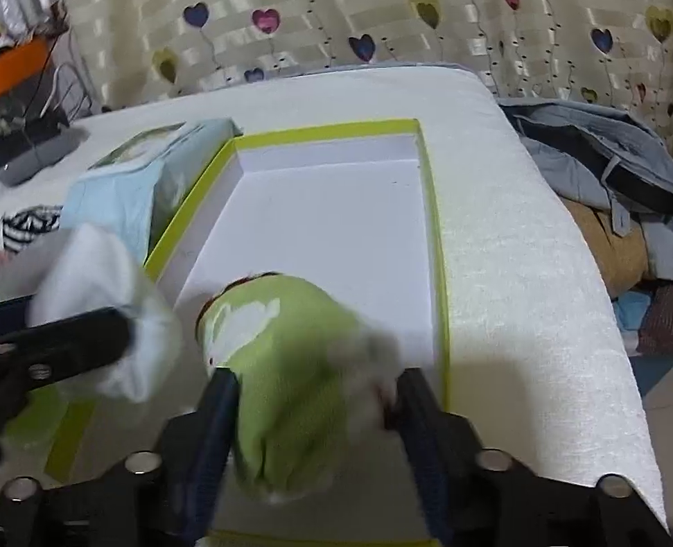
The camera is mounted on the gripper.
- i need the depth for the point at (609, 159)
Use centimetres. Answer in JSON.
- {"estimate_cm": 47.9}
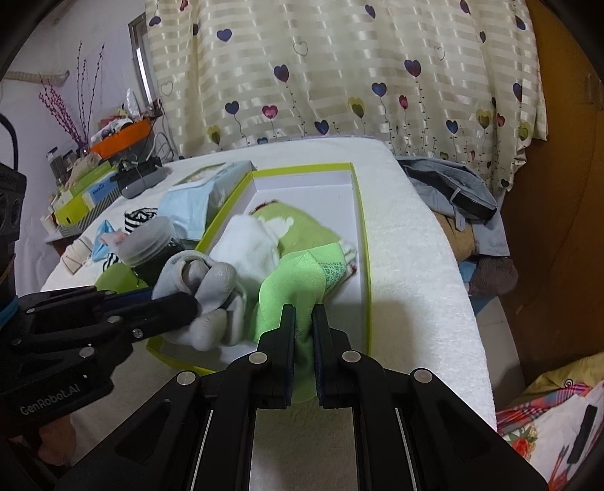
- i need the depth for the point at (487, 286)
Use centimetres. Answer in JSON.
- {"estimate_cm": 49.1}
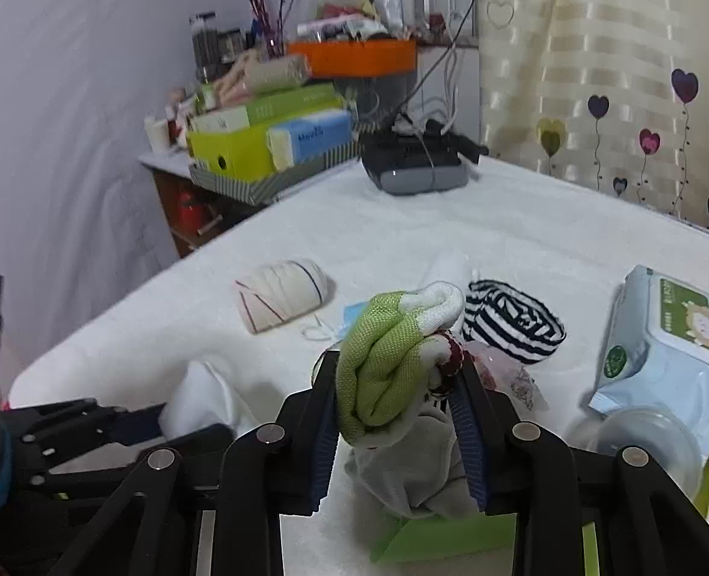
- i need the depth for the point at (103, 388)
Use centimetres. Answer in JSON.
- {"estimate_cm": 26.4}
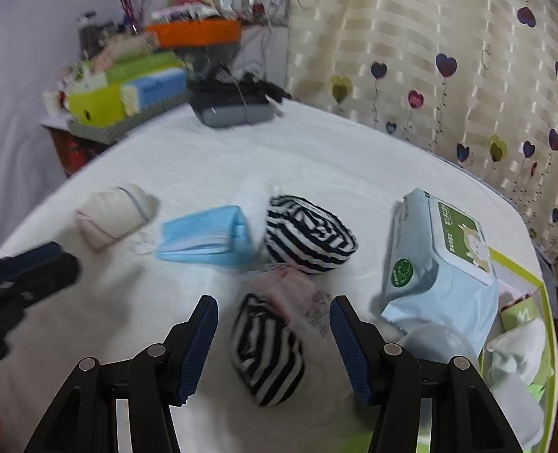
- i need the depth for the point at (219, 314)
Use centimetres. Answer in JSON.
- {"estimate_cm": 17.4}
